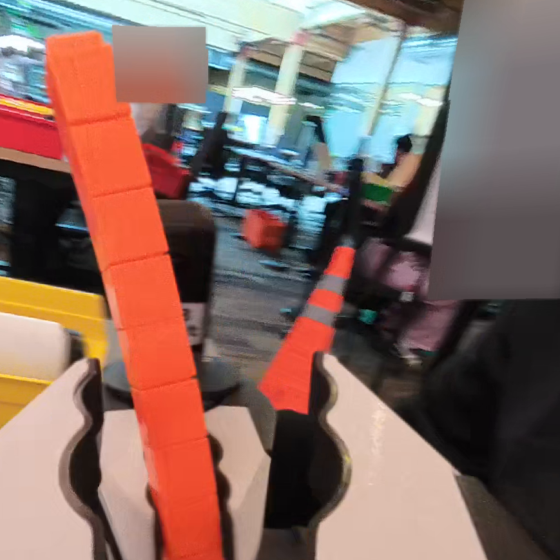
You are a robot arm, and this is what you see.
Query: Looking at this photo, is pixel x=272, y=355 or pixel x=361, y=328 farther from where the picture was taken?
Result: pixel x=361, y=328
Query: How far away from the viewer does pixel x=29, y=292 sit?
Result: 21.2 inches
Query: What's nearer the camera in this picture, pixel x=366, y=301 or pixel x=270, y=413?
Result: pixel x=270, y=413
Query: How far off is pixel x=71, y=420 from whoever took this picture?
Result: 3.8 inches
